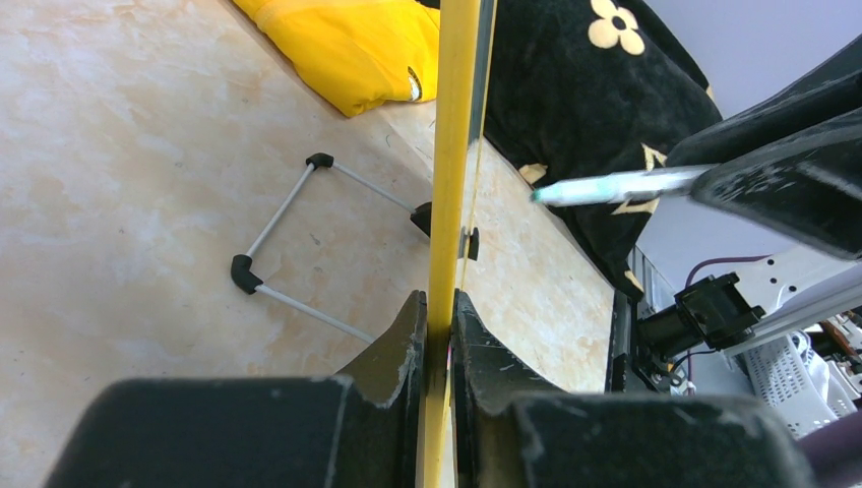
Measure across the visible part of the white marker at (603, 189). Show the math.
Physical size ≈ 5.9 cm
Opposite edges: (530, 197), (694, 180)
Apparent size = √((694 - 530)² + (197 - 180)²) = 165 px
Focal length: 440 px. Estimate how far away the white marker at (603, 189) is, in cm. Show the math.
Depth = focal length · physical size / apparent size = 440 · 5.9 / 165 = 15.7 cm
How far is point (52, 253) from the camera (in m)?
0.20
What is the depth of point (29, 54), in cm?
24.9
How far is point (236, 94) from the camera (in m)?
0.35
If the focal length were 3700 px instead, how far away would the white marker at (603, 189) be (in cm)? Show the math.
Depth = focal length · physical size / apparent size = 3700 · 5.9 / 165 = 132.3 cm
